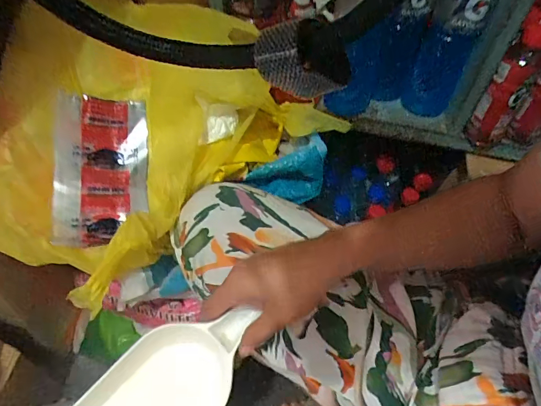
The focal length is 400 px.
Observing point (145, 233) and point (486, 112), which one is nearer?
point (145, 233)

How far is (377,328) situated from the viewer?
38.6cm

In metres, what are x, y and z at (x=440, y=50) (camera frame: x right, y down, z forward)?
(0.207, -0.186, 0.491)

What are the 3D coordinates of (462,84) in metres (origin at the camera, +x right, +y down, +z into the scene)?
(0.248, -0.153, 0.521)

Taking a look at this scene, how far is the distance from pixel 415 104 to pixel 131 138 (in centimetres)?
38.5

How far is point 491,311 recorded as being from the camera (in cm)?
34.9

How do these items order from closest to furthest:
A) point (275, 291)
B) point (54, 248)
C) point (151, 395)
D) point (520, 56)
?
1. point (275, 291)
2. point (151, 395)
3. point (54, 248)
4. point (520, 56)

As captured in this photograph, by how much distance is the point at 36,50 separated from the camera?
1.585 ft

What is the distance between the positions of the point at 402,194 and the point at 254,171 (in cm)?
23.0

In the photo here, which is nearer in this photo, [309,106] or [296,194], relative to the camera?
[309,106]

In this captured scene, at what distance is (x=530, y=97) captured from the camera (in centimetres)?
48.2

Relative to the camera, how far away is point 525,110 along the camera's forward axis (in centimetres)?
49.4

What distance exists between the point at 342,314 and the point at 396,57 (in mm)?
338

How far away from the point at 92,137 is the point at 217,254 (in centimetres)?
21.4

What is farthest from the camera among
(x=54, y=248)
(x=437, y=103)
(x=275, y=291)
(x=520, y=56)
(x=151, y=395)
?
(x=437, y=103)

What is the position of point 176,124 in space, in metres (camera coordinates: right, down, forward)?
(-0.108, -0.090, 0.465)

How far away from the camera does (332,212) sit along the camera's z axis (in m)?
0.594

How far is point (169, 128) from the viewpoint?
468 millimetres

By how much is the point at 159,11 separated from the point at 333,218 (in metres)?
0.361

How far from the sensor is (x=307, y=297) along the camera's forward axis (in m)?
0.312

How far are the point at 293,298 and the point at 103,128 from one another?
0.326m

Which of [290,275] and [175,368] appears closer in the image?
[290,275]

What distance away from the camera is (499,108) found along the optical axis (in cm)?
49.4
